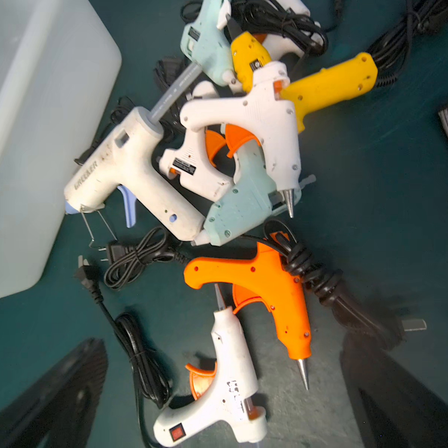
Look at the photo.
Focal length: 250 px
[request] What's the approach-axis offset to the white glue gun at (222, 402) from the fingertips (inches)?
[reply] 3 inches.
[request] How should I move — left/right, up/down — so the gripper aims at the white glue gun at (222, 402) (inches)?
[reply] 0 inches to the right and 6 inches down.
